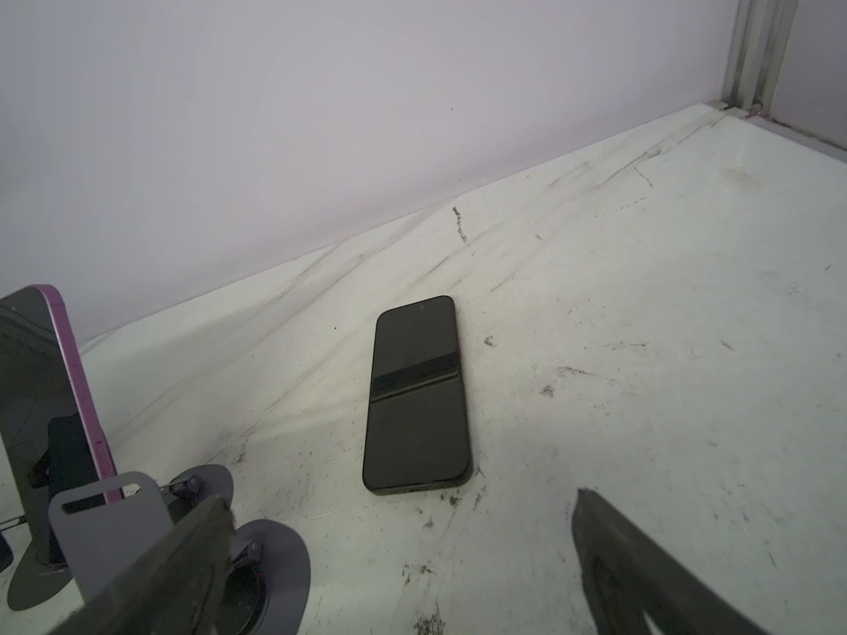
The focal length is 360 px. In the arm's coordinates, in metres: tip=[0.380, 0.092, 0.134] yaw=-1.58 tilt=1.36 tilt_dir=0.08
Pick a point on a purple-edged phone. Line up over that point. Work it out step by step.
Purple-edged phone: pixel (23, 338)
Going straight down, the gripper lands at: (490, 616)
Offset right in the picture ~ -0.206 m
Offset up in the picture ~ 0.105 m
Picture right, in the arm's axes = (cos(yaw), sin(yaw)) = (cos(-1.58), sin(-1.58)) = (-0.009, -1.000)
Picture up, in the arm's axes = (-sin(yaw), cos(yaw)) = (1.000, -0.009)
Move = offset right * picture right + offset up * picture up = -0.206 * (-0.009, -1.000) + 0.105 * (1.000, -0.009) = (0.107, 0.205) m
Target = tip + move = (0.380, 0.092) + (0.107, 0.205) = (0.487, 0.297) m
Length of the move = sqrt(0.107**2 + 0.205**2) = 0.231 m
Lined up before the move (within 0.02 m)? 0.231 >= 0.02, so no
